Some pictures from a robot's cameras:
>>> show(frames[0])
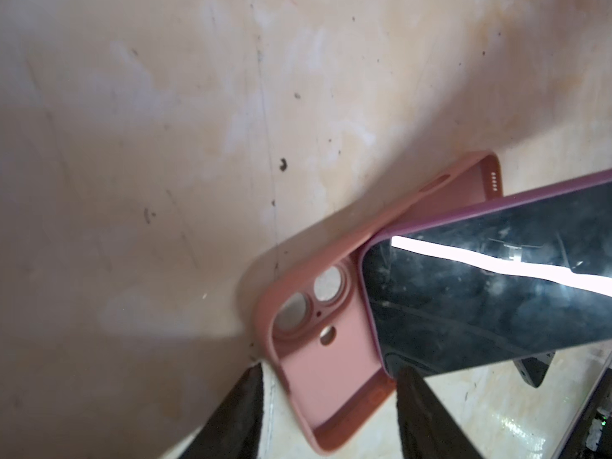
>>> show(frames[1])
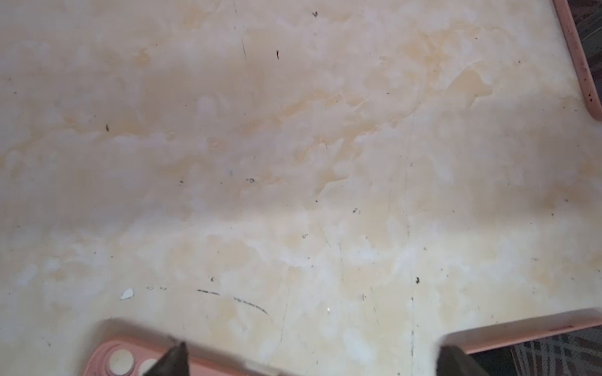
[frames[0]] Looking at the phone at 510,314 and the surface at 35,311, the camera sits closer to the surface at 35,311.
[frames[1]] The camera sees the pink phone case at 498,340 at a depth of 237 mm.
